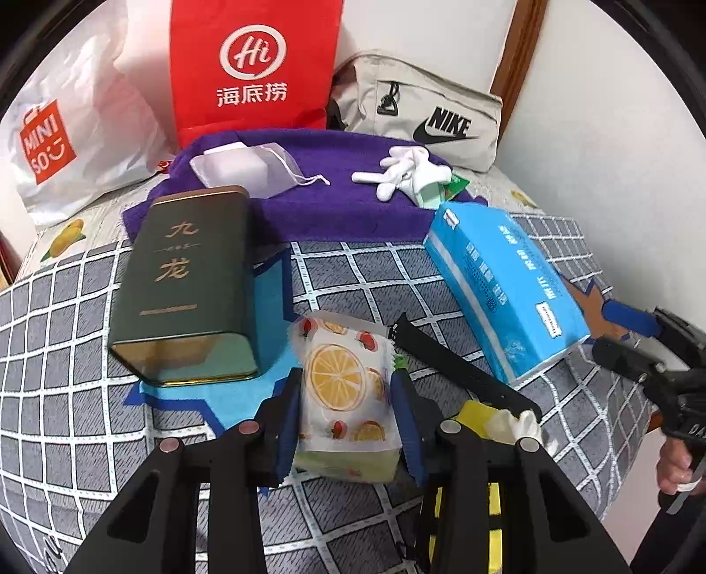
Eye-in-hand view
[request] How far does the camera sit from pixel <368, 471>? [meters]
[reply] 0.110m
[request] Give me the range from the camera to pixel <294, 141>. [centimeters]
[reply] 32.4cm
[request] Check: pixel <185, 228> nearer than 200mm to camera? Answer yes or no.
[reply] Yes
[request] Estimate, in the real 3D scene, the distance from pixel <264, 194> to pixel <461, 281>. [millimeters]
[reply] 203mm
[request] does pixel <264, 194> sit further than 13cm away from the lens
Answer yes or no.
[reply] Yes
